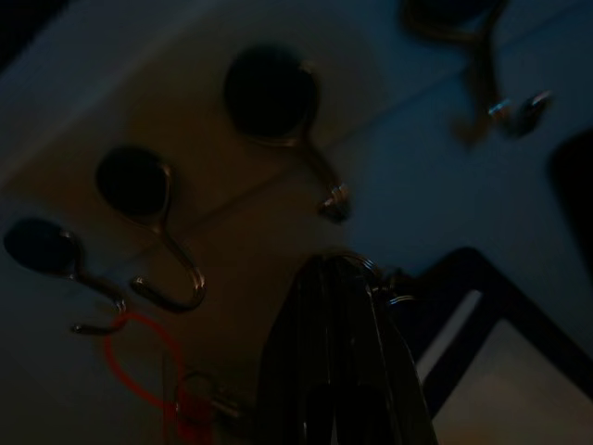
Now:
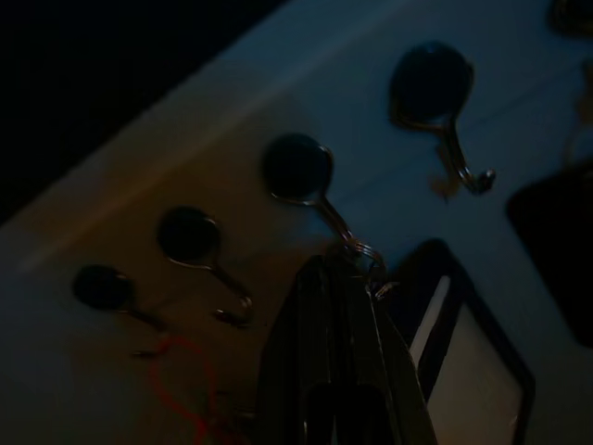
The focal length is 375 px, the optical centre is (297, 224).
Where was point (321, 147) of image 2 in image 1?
[303, 67]
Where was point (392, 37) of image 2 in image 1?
out of view
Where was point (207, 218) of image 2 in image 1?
[157, 162]
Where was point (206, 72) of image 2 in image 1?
out of view
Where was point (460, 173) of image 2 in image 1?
[490, 112]
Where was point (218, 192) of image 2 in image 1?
[169, 127]
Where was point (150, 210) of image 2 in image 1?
[86, 150]
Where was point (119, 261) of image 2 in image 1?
[57, 215]
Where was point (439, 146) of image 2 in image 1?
[466, 70]
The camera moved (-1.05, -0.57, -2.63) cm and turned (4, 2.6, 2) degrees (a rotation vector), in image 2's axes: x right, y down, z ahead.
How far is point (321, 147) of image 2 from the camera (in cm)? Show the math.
In image 1: (303, 67)
Lens distortion: small
Corrected for the turn = (303, 67) rotated by (-4, -2.6, -2) degrees = (281, 97)
Parallax in y = 97 - 147 = -50 px
Pixels from centre = 97 - 224 = -127 px
Depth = (focal length * move down - pixels from centre * move ahead) / parallax = (375 * (-0.57) - (-127) * (-2.63)) / (-50) = (-213.75 - 334.01) / (-50) = -547.76 / (-50) = 11.0 cm
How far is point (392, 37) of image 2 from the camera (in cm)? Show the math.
In image 1: out of view, so can't triangulate
Depth ≈ 9.2 cm
